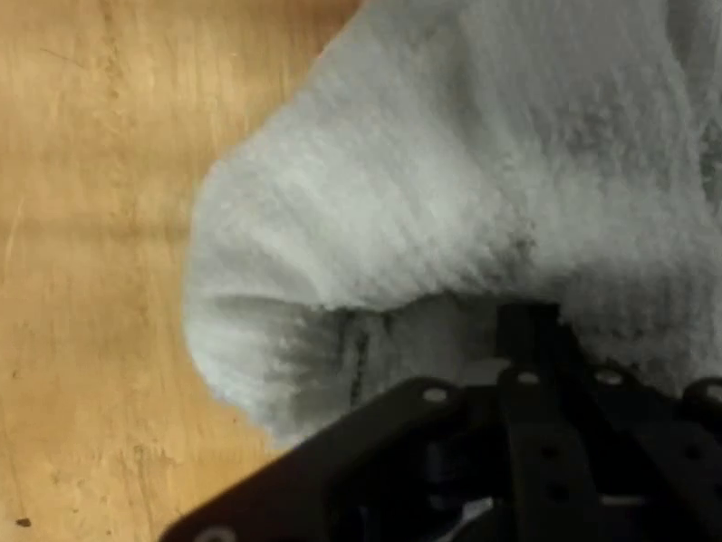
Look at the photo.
For the spot at pixel x=659, y=71 versus the spot at pixel x=472, y=316, closer to the camera is the spot at pixel x=659, y=71.
In the real scene, the spot at pixel x=71, y=75 and the white towel near x=572, y=164 are separated by 22 centimetres, point to point.
Comparing the spot at pixel x=656, y=108 and the spot at pixel x=71, y=75, the smaller distance from the camera belongs to the spot at pixel x=656, y=108.
Measured from the camera, the closer of the spot at pixel x=698, y=400 and the spot at pixel x=436, y=64 is the spot at pixel x=698, y=400.
Looking through the camera, the white towel near x=572, y=164 is about 13 centimetres away.
The spot at pixel x=366, y=155 is at a depth of 14 centimetres.
The segment joining the spot at pixel x=698, y=400 and the spot at pixel x=656, y=108 has a length of 6 centimetres.
